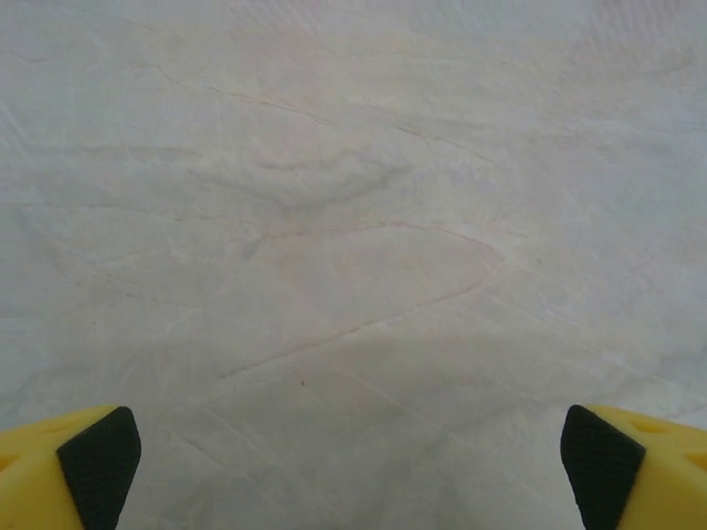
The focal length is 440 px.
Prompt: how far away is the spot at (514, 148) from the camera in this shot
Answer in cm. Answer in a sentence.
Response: From where the picture was taken, the spot at (514, 148) is about 22.0 cm away.

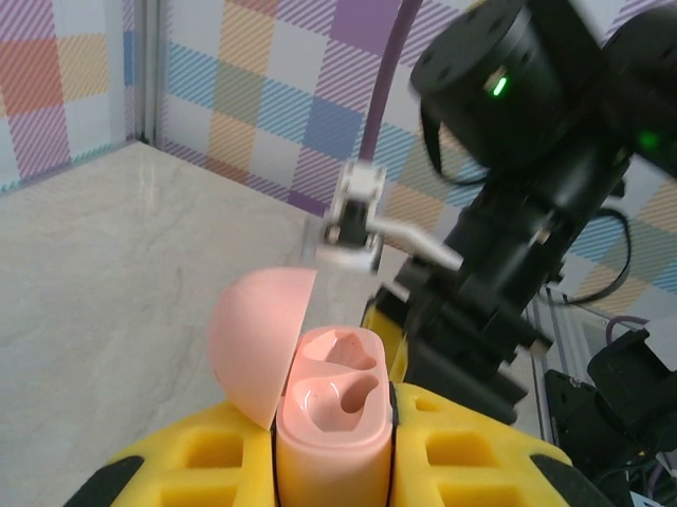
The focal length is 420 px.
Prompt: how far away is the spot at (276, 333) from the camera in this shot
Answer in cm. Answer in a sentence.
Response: From where the picture was taken, the spot at (276, 333) is about 6.7 cm away.

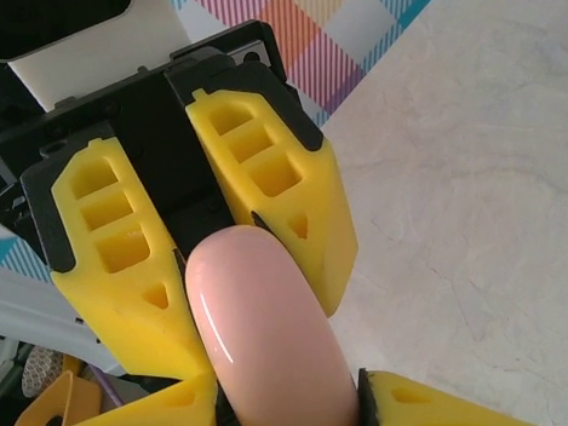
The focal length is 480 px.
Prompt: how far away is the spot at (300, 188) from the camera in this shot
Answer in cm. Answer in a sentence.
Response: From where the picture was taken, the spot at (300, 188) is about 10.6 cm away.

